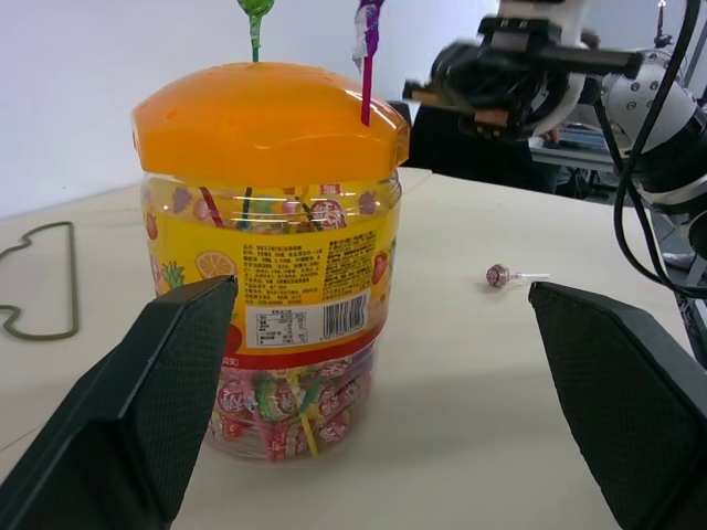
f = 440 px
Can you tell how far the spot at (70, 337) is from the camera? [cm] 32.8 centimeters.
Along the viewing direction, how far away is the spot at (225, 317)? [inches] 3.7 inches.
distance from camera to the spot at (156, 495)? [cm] 6.4 centimeters.
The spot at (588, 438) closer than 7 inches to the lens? Yes.
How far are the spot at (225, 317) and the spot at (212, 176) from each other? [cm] 10.3 centimeters.
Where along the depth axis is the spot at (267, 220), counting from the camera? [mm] 182 millimeters.
